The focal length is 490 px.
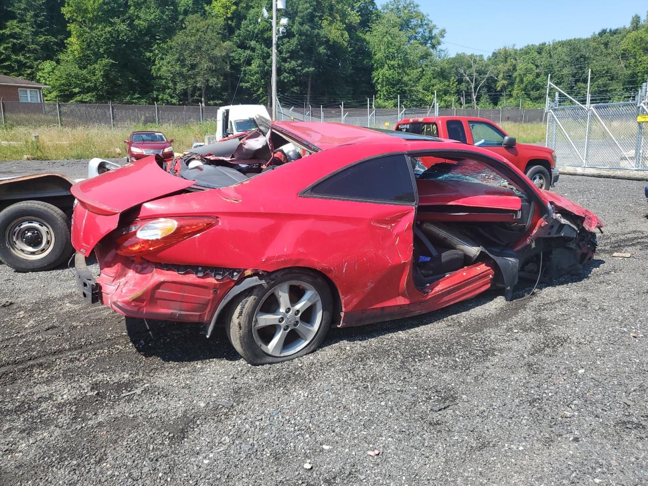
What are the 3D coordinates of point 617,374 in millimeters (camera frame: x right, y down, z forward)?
(2003, 897, 3355)

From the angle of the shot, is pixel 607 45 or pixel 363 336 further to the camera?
pixel 607 45

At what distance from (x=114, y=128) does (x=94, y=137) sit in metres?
6.90

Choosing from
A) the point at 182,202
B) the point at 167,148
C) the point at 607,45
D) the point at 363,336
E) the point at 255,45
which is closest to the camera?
the point at 182,202

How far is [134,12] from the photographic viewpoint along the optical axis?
54125 millimetres

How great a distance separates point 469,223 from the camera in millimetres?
4773

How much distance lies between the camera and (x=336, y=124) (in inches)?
189

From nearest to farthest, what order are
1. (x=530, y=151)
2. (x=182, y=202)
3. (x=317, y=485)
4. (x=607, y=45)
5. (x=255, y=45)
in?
1. (x=317, y=485)
2. (x=182, y=202)
3. (x=530, y=151)
4. (x=255, y=45)
5. (x=607, y=45)

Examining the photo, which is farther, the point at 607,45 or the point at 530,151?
the point at 607,45

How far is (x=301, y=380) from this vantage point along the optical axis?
129 inches

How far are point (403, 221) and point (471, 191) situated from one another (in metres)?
1.11

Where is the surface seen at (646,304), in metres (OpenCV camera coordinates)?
(3.00, 0.57, 4.58)

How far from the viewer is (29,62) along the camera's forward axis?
49.1 metres

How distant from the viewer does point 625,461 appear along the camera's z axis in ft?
8.23

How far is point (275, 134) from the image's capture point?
470 cm

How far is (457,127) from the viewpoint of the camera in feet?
32.8

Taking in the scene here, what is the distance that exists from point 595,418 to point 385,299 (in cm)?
155

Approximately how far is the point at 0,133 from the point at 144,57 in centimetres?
3011

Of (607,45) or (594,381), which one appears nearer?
(594,381)

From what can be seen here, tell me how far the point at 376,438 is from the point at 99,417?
1604 mm

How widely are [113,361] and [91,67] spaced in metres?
51.1

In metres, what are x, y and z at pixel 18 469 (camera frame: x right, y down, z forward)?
(-1.52, 1.12, 2.44)

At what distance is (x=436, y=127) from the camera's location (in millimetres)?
9836
